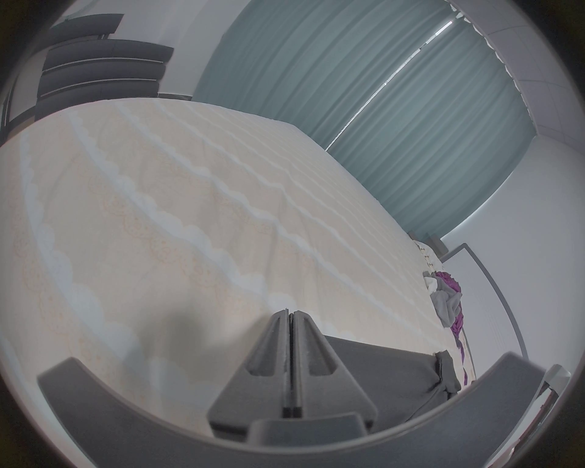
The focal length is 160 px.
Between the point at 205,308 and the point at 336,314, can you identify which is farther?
the point at 336,314

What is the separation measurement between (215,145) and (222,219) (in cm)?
15.5

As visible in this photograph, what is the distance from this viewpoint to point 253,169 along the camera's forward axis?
22.6 centimetres

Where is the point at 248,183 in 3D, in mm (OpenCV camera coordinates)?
(-56, -65, 195)

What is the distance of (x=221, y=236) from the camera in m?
0.123

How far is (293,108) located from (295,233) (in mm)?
1546

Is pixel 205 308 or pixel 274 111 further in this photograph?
pixel 274 111

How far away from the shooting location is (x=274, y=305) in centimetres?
11.4

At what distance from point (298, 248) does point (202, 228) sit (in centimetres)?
10.1

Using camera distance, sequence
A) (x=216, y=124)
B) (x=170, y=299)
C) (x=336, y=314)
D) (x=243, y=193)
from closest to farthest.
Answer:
1. (x=170, y=299)
2. (x=336, y=314)
3. (x=243, y=193)
4. (x=216, y=124)

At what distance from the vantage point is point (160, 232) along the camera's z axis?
0.091m

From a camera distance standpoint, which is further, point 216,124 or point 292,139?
point 292,139

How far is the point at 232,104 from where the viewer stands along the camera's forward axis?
1.313m

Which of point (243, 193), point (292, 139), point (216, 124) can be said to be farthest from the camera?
point (292, 139)

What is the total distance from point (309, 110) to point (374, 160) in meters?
0.753

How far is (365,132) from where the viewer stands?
3.891 feet

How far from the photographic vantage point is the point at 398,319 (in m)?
0.223

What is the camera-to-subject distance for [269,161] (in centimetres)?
28.3

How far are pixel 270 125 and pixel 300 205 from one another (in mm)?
492

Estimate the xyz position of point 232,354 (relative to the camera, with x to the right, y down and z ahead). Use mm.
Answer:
(-35, 70, 75)

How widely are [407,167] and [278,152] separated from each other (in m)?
1.517

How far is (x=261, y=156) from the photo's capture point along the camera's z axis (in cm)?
27.9

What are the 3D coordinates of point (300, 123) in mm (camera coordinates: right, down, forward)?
(76, -1017, 1273)
